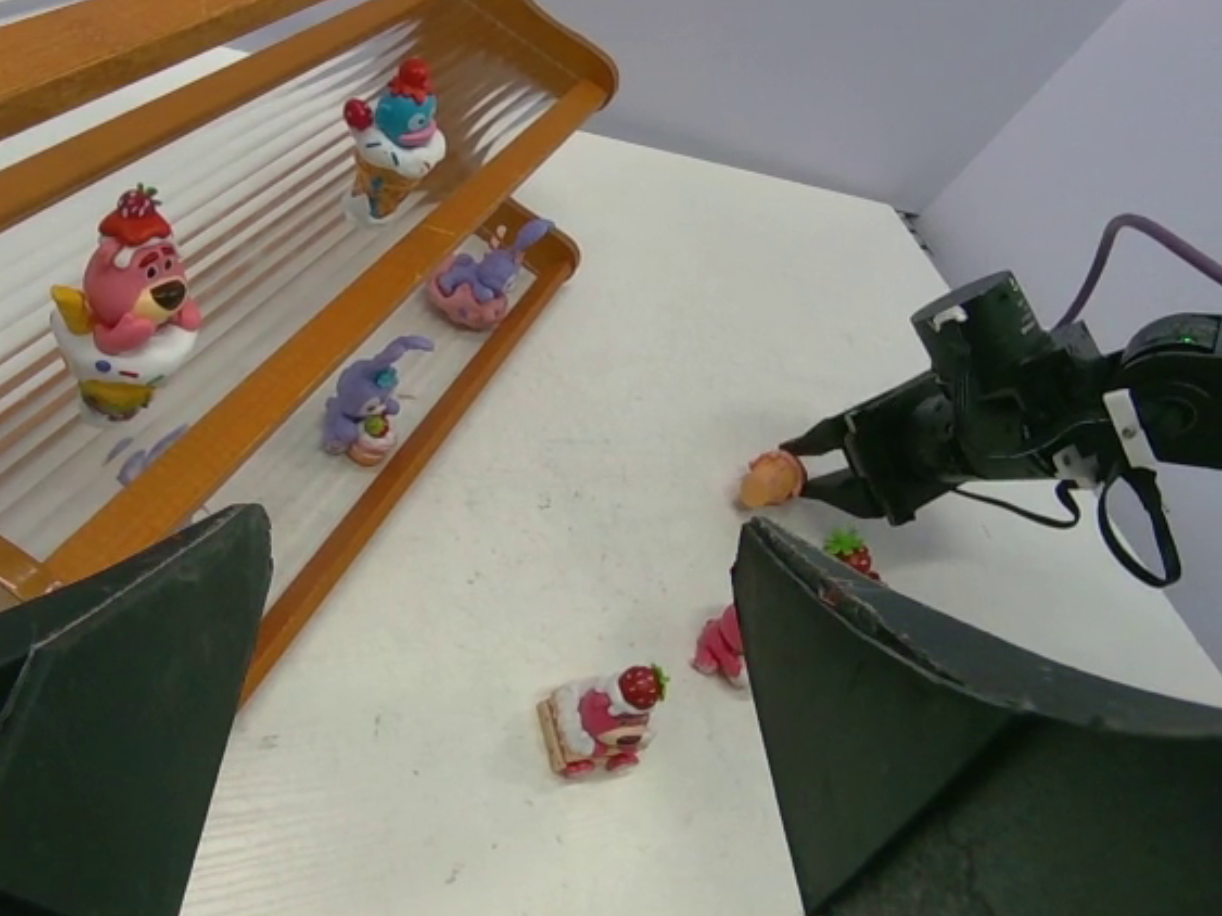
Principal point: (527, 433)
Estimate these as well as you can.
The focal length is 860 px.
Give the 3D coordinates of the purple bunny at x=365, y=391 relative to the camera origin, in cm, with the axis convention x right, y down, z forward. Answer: -8.9, -2.3, 46.9
